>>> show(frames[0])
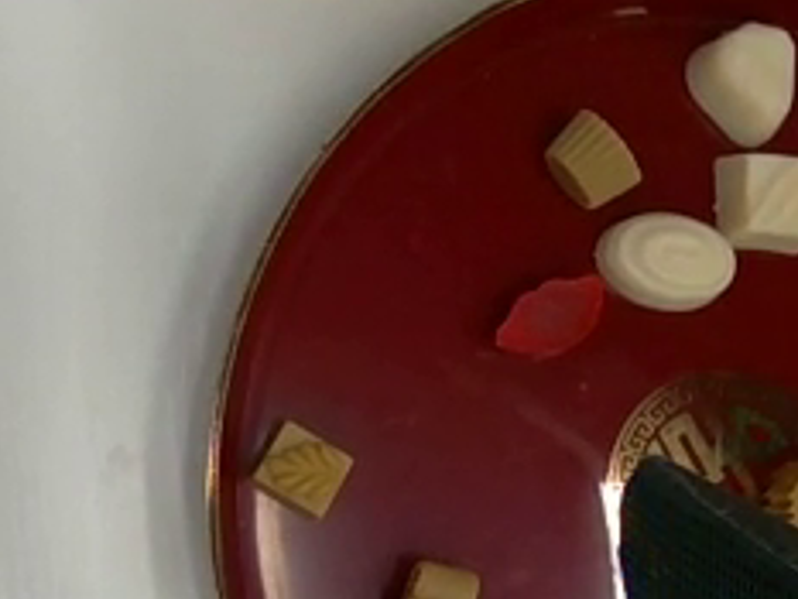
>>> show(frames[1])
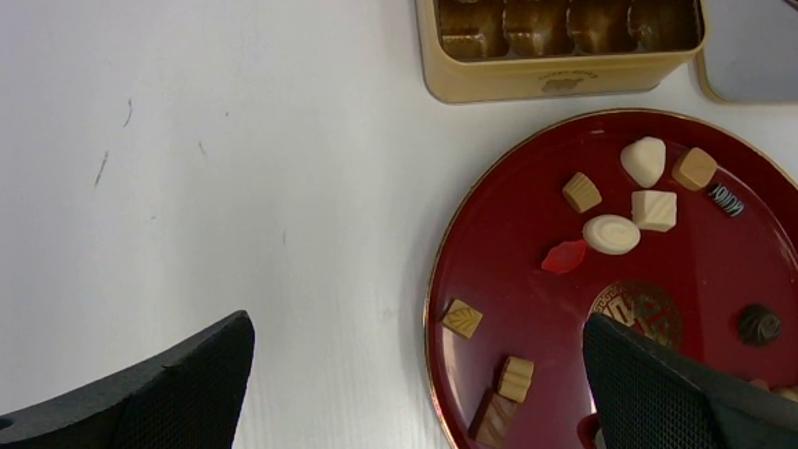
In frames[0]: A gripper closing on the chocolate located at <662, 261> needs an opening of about 2.7 cm.
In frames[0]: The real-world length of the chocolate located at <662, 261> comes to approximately 3.9 cm.
